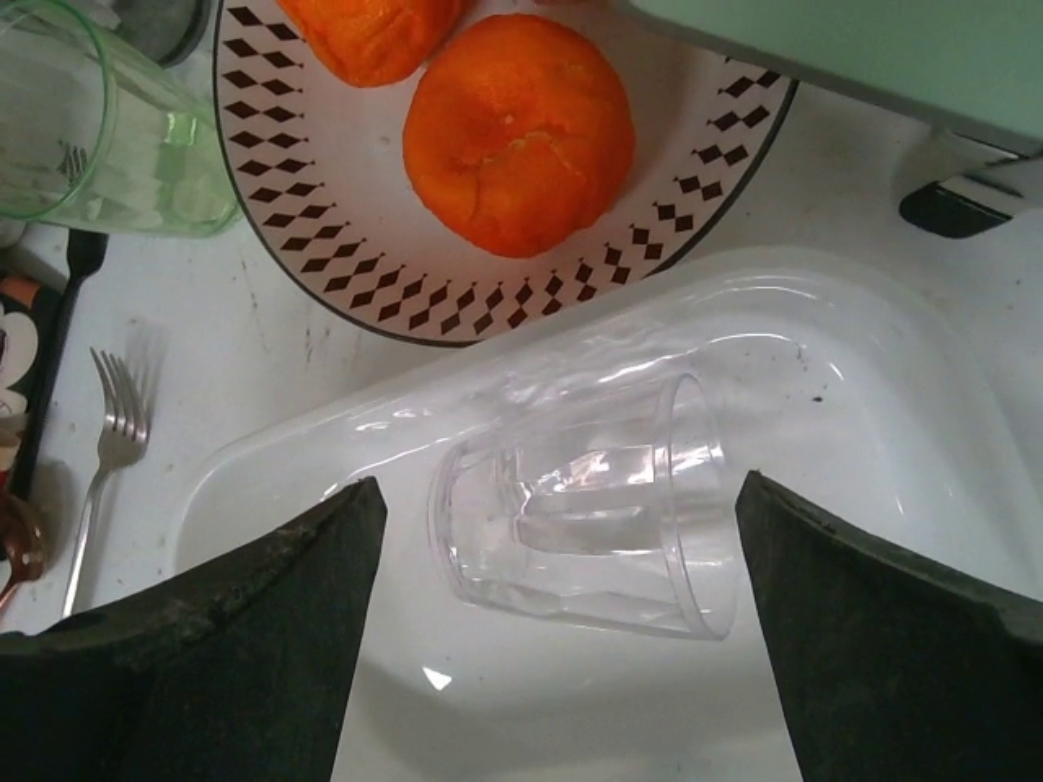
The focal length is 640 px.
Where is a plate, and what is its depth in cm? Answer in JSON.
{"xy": [313, 142], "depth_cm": 24.5}
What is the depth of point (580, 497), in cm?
22.7
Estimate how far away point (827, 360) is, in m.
0.195
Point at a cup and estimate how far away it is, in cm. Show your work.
Pixel: (580, 514)
Endpoints: (436, 552), (725, 502)
Size in pixels = √((725 - 436)² + (552 - 502)²) = 293 px
Real size ≈ 10.9 cm
Distance from the camera = focal length × real size / size in pixels = 640 × 10.9 / 293 = 23.8 cm
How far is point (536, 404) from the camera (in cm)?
22.9
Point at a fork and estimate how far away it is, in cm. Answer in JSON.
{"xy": [124, 430], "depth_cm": 29.8}
